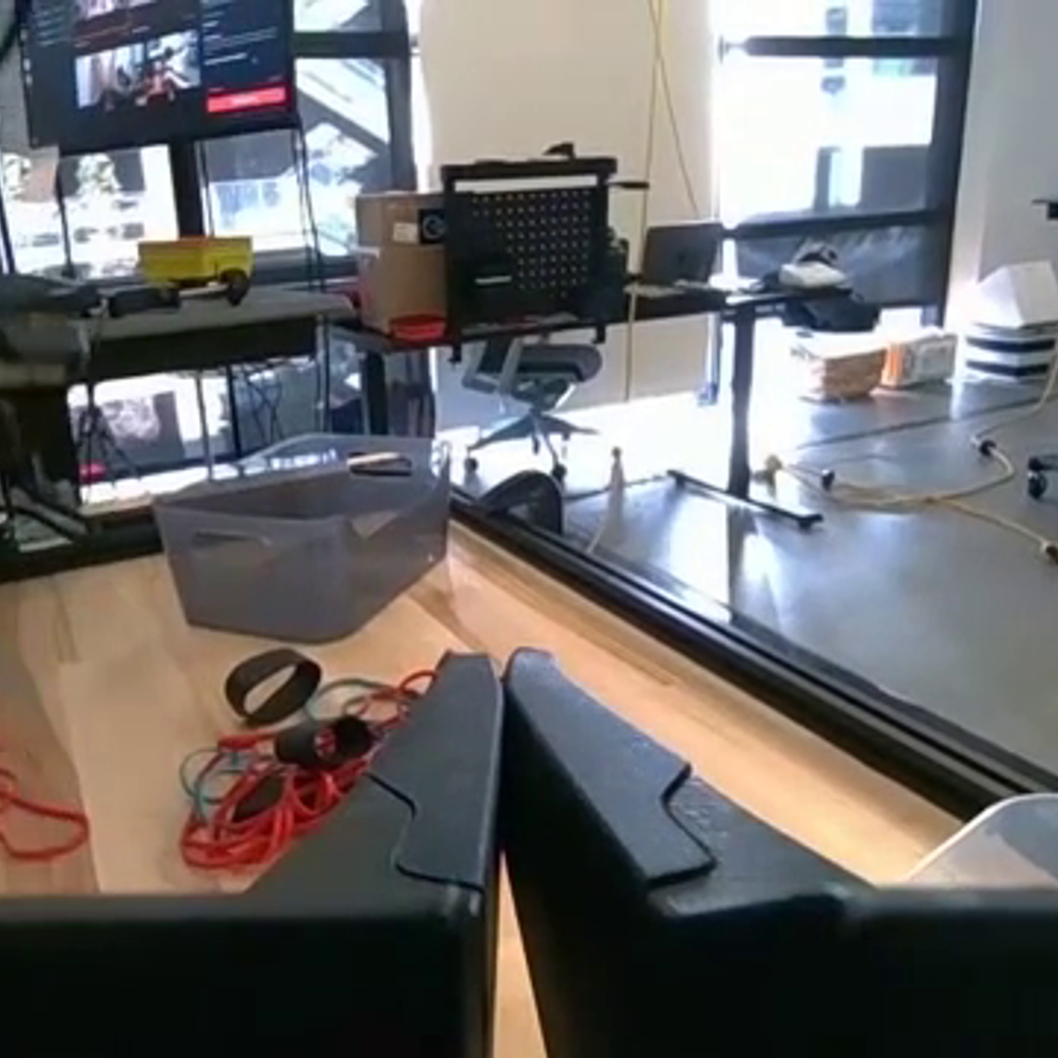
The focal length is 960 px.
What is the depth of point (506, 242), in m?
2.437
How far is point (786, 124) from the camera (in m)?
4.432
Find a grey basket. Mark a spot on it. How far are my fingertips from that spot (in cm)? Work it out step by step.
Where the fingertips would meet: pixel (508, 696), depth ≈ 10.9 cm
Grey basket: pixel (301, 542), depth ≈ 54.9 cm
Ahead = object depth - fingertip depth = 54.9 - 10.9 = 44.0 cm
Right of the fingertips ≈ -7.6 cm
Down from the fingertips ≈ -1.4 cm
Total distance = sqrt(ahead^2 + right^2 + down^2) = sqrt(44.0^2 + (-7.6)^2 + (-1.4)^2) = 44.7 cm
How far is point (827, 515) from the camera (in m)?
3.311
